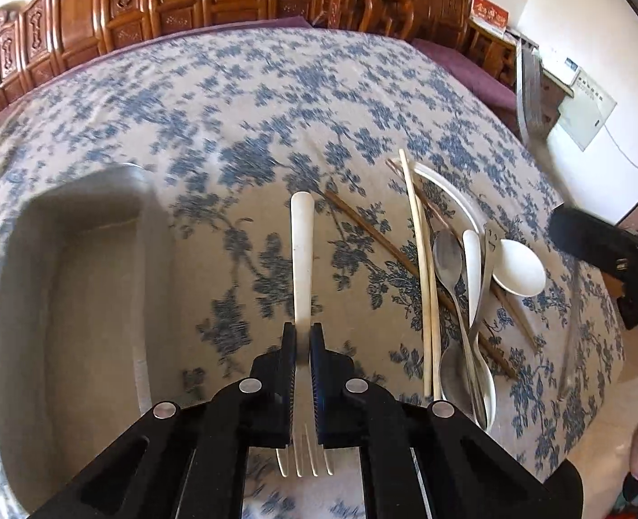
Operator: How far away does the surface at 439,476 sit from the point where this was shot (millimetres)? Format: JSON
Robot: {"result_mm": 46}
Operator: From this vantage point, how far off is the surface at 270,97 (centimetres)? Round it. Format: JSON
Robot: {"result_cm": 27}
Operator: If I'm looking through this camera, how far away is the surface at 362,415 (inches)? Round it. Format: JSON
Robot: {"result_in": 3}
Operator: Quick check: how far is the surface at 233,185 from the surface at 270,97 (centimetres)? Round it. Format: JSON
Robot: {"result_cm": 15}
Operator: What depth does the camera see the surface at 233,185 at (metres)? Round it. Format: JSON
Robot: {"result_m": 0.20}
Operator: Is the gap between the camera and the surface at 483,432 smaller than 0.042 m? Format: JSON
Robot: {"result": false}
